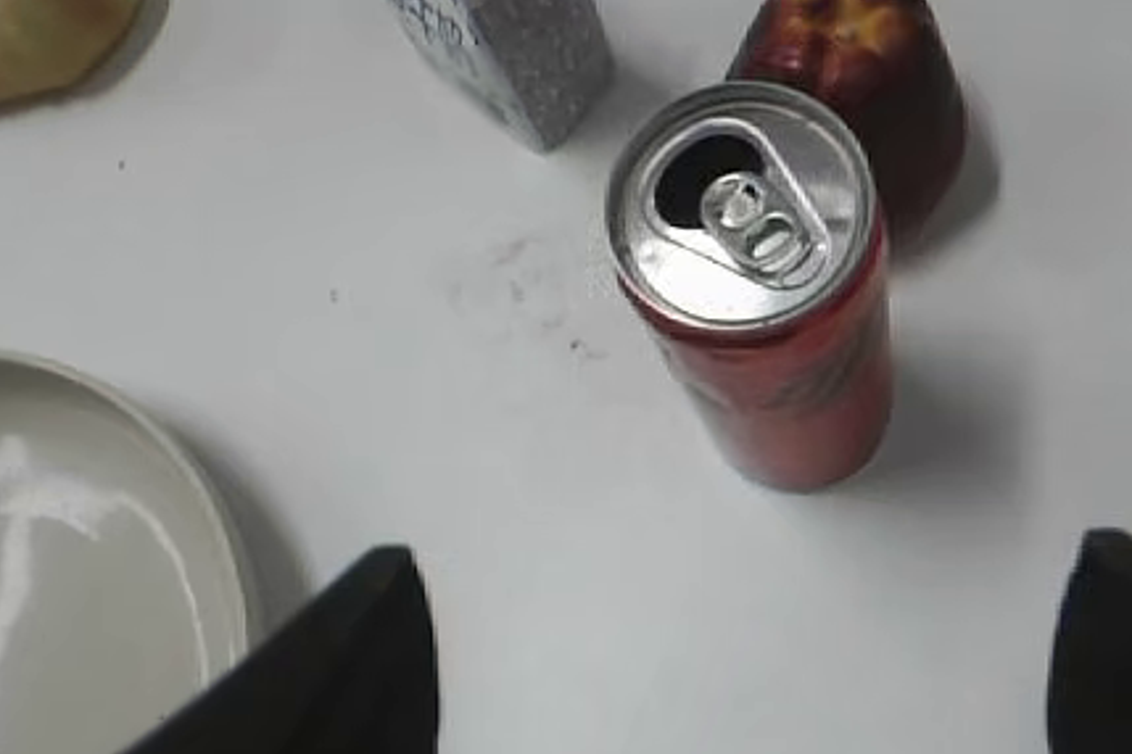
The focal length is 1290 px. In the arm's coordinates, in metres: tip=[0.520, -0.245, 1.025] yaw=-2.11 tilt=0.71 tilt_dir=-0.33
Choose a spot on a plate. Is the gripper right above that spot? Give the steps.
Plate: pixel (77, 568)
Where the gripper would land: (894, 697)
Gap right in the picture ≈ -0.235 m
Gap up in the picture ≈ 0.042 m
Picture right, in the arm's axes = (cos(yaw), sin(yaw)) = (cos(-2.11), sin(-2.11)) = (-0.513, -0.858)
Picture up, in the arm's axes = (-sin(yaw), cos(yaw)) = (0.858, -0.513)
Move = gap right × picture right + gap up × picture up = -0.235 × (-0.513, -0.858) + 0.042 × (0.858, -0.513) = (0.157, 0.180) m
Target = tip + move = (0.520, -0.245) + (0.157, 0.180) = (0.677, -0.065) m
Distance to move = √(0.157² + 0.180²) = 0.239 m
Lined up (within 0.02 m)? 0.239 ≥ 0.02, so no
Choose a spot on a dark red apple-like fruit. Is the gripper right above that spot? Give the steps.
Dark red apple-like fruit: pixel (850, 40)
Where the gripper would land: (894, 697)
Gap right in the picture ≈ 0.000 m
Gap up in the picture ≈ 0.162 m
Picture right, in the arm's axes = (cos(yaw), sin(yaw)) = (cos(-2.11), sin(-2.11)) = (-0.513, -0.858)
Picture up, in the arm's axes = (-sin(yaw), cos(yaw)) = (0.858, -0.513)
Move = gap right × picture right + gap up × picture up = 0.000 × (-0.513, -0.858) + 0.162 × (0.858, -0.513) = (0.139, -0.083) m
Target = tip + move = (0.520, -0.245) + (0.139, -0.083) = (0.659, -0.328) m
Distance to move = √(0.139² + (-0.083)²) = 0.162 m
Lined up (within 0.02 m)? 0.162 ≥ 0.02, so no
